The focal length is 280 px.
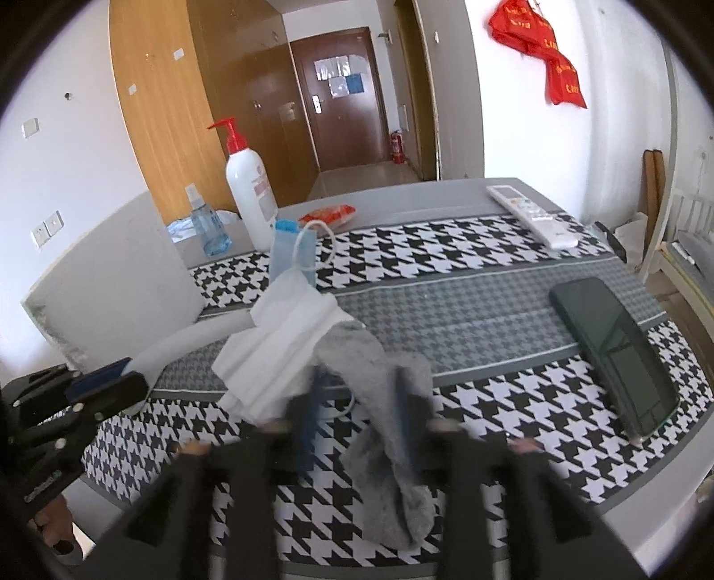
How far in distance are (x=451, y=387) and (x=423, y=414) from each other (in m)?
0.100

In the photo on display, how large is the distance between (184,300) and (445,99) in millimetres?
1783

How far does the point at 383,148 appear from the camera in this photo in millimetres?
3314

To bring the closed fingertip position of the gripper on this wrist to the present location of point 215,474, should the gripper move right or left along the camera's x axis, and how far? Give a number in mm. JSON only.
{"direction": "left", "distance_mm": 45}

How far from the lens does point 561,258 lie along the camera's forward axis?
0.250m

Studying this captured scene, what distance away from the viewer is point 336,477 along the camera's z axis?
14.2 centimetres

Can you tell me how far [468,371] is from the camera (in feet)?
0.594

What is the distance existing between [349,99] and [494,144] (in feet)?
9.014

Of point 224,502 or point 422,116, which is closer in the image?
point 224,502

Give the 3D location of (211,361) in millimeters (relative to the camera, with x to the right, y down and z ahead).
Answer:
(-141, 55, 233)

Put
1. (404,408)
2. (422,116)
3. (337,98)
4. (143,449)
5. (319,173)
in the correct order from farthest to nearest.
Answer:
(319,173), (337,98), (422,116), (143,449), (404,408)

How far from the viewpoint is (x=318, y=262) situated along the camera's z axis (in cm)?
32.2

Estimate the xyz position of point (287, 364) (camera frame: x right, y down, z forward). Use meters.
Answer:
(-0.053, 0.046, 0.201)

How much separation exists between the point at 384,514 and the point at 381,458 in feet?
0.114

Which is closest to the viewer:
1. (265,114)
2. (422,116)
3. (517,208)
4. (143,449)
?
(143,449)

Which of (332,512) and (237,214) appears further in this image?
(237,214)

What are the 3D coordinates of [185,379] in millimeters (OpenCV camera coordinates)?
(-166, 74, 220)

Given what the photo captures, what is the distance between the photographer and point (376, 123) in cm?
307.1

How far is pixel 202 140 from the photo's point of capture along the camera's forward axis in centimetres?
106.2

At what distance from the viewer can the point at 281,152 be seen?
2.039 meters

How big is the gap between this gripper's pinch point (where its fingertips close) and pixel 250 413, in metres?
0.100

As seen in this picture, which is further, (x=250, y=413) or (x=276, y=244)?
(x=276, y=244)

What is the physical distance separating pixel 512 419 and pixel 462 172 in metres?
1.636

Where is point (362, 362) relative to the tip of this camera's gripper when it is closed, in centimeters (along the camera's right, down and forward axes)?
(0.2, -0.2, 2.8)

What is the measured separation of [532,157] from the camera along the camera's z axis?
3.340 feet

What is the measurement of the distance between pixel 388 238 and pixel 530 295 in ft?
0.599

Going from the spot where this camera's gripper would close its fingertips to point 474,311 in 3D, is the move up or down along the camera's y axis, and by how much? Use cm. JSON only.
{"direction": "up", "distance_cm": 3.0}
